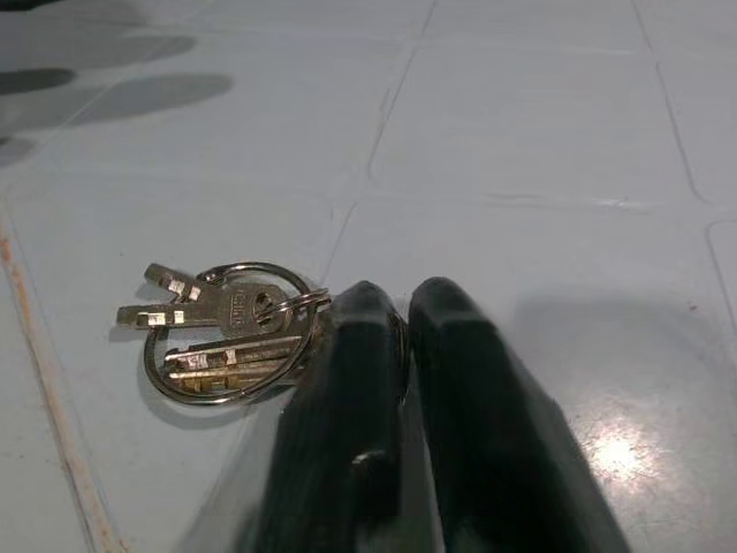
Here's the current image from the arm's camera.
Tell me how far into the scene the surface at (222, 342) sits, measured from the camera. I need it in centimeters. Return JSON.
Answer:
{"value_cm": 11}
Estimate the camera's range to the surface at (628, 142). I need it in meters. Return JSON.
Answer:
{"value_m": 0.16}
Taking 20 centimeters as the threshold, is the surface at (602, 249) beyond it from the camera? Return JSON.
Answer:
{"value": false}
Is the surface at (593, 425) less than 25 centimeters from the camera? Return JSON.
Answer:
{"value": true}
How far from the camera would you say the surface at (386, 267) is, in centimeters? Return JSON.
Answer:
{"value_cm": 12}
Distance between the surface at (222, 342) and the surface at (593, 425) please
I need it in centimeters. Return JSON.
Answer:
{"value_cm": 8}
